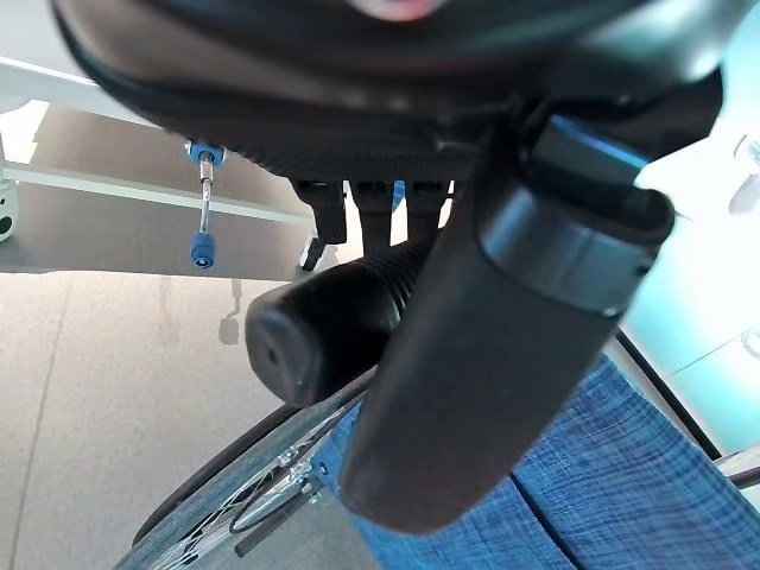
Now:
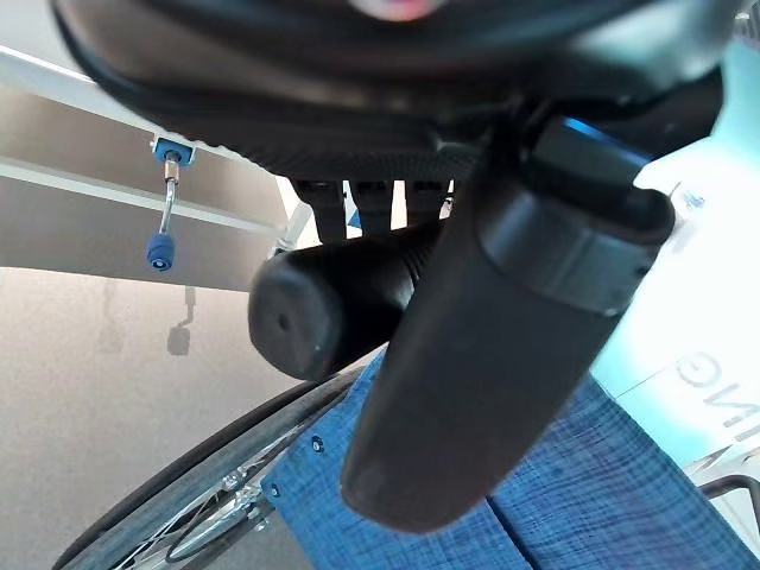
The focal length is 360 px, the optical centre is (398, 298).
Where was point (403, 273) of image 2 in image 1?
[386, 300]
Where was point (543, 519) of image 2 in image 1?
[572, 508]
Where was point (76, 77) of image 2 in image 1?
hidden
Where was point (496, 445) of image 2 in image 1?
on the gripper
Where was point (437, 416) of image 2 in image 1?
on the gripper
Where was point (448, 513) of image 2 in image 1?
on the gripper
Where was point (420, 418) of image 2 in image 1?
on the gripper
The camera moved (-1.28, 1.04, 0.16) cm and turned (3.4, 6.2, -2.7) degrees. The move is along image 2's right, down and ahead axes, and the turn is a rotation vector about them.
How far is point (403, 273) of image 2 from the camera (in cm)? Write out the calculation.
Same point in image 1: (386, 300)
Lens distortion: small
With the camera's turn undone = (386, 300) rotated by (-3.4, -6.2, 2.7) degrees = (346, 320)
Parallax in x = 346 - 403 = -57 px
Pixels from centre = 346 - 398 = -52 px
Depth = (focal length × move right - pixels from centre × move ahead) / parallax = (360 × (-1.28) - (-52) × 0.16) / (-57) = (-460.8 - (-8.32)) / (-57) = -452.48 / (-57) = 7.9 cm
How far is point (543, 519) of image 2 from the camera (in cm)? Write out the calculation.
Same point in image 1: (572, 508)
Lens distortion: small
With the camera's turn undone = (572, 508) rotated by (-3.4, -6.2, 2.7) degrees = (521, 535)
Parallax in x = 521 - 543 = -22 px
Pixels from centre = 521 - 398 = 123 px
Depth = (focal length × move right - pixels from centre × move ahead) / parallax = (360 × (-1.28) - 123 × 0.16) / (-22) = (-460.8 - 19.68) / (-22) = -480.48 / (-22) = 21.8 cm
